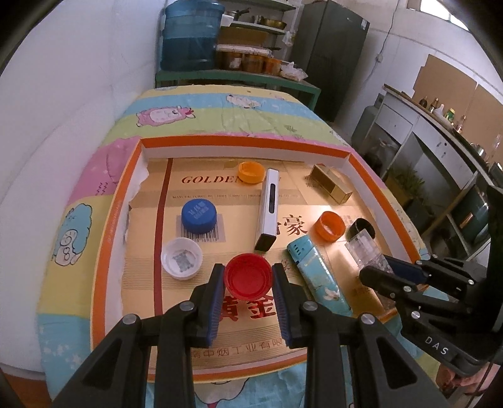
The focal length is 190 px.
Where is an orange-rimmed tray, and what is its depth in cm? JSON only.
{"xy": [245, 145], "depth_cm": 22.6}
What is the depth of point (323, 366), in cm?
4.5
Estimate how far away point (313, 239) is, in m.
0.176
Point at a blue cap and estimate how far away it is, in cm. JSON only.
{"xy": [199, 215], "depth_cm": 15.0}
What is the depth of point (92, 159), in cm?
20.5
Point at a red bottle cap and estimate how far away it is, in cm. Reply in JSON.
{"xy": [247, 275], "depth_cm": 11.9}
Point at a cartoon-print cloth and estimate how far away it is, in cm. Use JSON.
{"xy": [201, 108], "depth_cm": 34.5}
